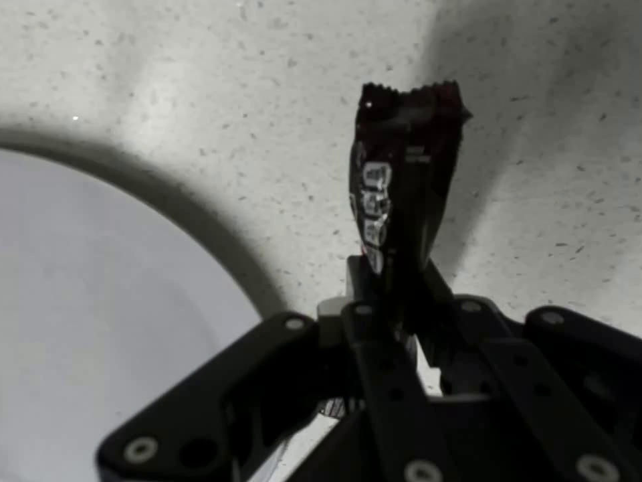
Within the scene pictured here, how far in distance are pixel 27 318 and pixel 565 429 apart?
0.252 m

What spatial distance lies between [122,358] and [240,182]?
4.70 inches

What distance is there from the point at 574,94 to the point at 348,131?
3.52 inches

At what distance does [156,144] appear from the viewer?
0.208m

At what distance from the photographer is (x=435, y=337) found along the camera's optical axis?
138mm

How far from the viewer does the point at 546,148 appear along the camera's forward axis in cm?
20.6

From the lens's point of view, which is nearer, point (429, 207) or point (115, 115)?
point (429, 207)

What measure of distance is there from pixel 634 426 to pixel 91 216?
20.7 cm

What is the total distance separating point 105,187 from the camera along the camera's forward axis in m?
0.198

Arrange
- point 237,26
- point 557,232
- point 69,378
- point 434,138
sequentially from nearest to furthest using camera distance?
point 434,138, point 237,26, point 557,232, point 69,378

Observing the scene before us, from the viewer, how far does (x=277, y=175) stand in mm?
213

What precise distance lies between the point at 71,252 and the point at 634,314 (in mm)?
270

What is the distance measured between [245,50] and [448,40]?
78 millimetres

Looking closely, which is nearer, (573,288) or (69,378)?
(573,288)

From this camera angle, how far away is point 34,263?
231mm

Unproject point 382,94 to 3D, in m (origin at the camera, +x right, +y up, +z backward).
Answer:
(0.017, 0.040, -0.135)

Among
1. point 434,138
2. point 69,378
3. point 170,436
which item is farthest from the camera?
point 69,378

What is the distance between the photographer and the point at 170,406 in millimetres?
91

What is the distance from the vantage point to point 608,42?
18.8cm

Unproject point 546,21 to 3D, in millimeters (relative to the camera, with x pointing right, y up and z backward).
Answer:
(84, 82, -185)

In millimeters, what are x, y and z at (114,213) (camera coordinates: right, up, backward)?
(-91, 12, -210)

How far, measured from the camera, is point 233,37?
188mm

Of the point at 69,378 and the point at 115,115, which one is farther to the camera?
the point at 69,378
